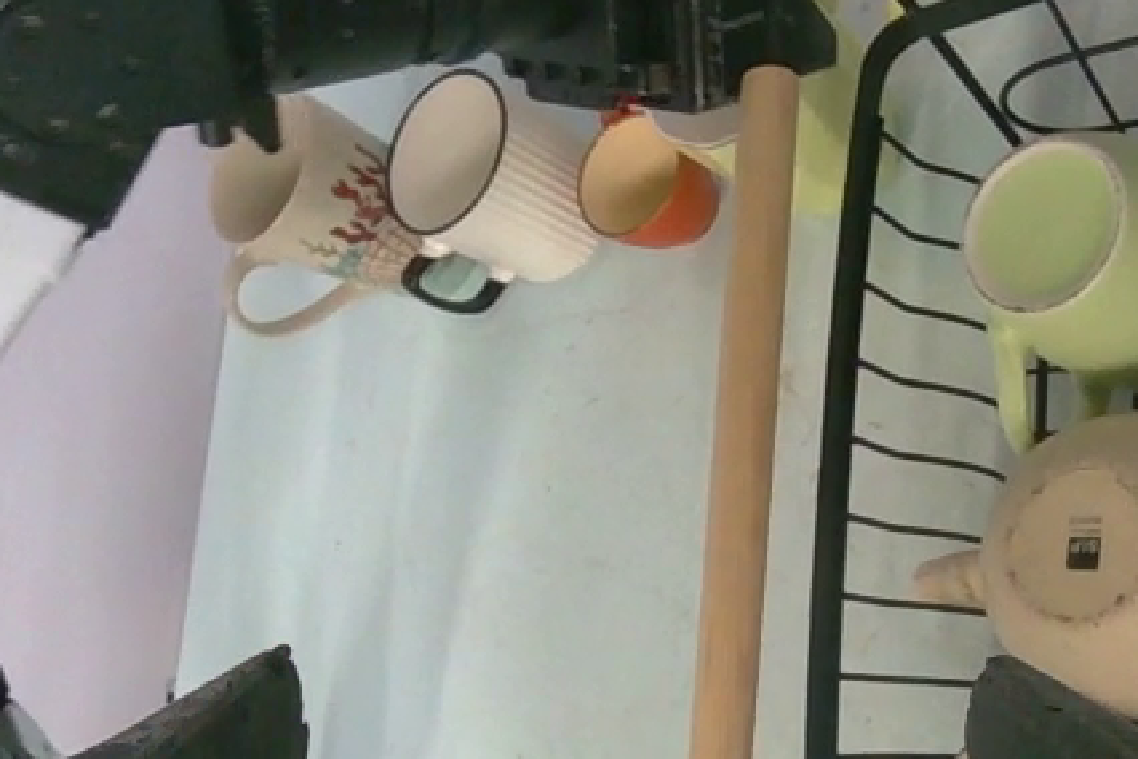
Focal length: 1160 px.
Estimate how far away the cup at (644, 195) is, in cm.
60.1
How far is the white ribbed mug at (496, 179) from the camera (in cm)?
65.4
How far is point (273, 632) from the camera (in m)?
0.792
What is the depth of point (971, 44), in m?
0.528
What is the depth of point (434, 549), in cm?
70.5
